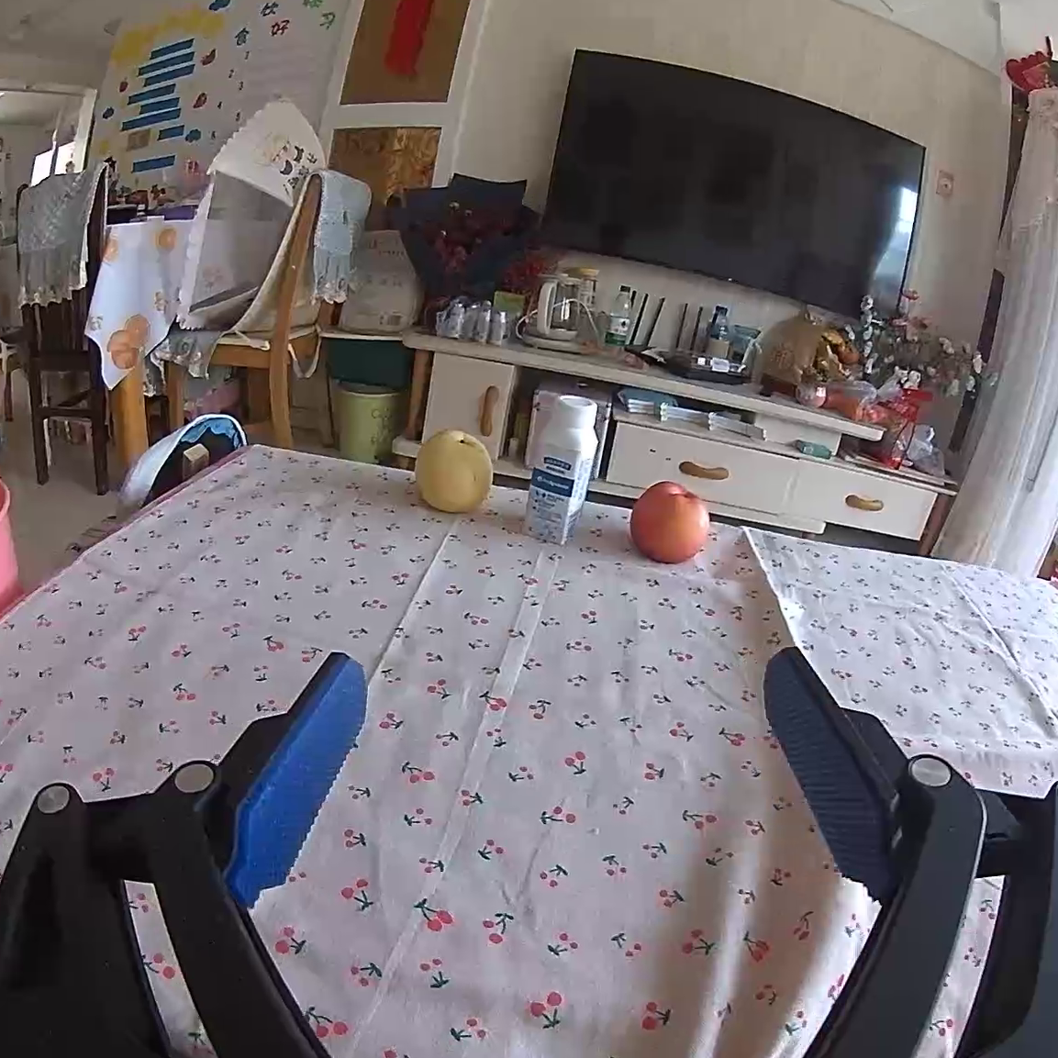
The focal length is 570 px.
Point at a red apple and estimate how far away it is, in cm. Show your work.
Location: (666, 522)
Edge pixels: (669, 482), (669, 563)
Span in the image = 563 - 482 = 81 px
True span ≈ 7.8 cm
Depth = focal length * true span / span in the image = 570 * 7.8 / 81 = 54.9 cm
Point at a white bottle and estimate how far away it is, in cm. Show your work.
Location: (563, 473)
Edge pixels: (553, 544), (571, 394)
Span in the image = sqrt((571 - 553)^2 + (544 - 394)^2) = 151 px
True span ≈ 14.2 cm
Depth = focal length * true span / span in the image = 570 * 14.2 / 151 = 53.6 cm
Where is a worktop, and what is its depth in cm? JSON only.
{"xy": [528, 728], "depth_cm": 31.8}
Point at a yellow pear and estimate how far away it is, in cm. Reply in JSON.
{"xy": [451, 468], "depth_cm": 53.7}
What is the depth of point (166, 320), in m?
1.16
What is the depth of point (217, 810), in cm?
6.0
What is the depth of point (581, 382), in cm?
164.0
